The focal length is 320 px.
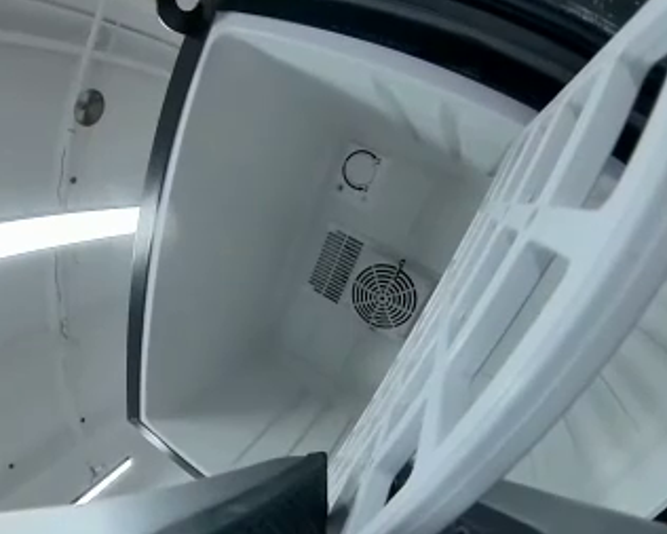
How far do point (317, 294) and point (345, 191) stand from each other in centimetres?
13.5

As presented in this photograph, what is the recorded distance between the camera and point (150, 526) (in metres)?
0.049

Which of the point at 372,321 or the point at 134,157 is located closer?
the point at 372,321

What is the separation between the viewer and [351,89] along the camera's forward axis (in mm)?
207

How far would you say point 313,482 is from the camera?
0.276 ft

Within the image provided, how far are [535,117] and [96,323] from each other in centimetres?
294.5

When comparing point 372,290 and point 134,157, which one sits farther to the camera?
point 134,157

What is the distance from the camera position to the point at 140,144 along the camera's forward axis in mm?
2097

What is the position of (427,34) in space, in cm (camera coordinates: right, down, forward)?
(3.8, -10.1, 12.0)

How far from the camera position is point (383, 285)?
373 mm

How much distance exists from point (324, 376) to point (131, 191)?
8.035 feet

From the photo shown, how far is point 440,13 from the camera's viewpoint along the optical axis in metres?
0.097

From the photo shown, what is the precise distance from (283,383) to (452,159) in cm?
34.6

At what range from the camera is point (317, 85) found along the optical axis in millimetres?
230

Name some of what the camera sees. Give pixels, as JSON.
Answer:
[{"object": "white lattice shelf", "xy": [541, 271]}]

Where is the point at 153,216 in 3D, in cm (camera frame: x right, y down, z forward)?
(-13.0, -3.8, 21.7)

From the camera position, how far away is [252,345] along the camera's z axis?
0.414m
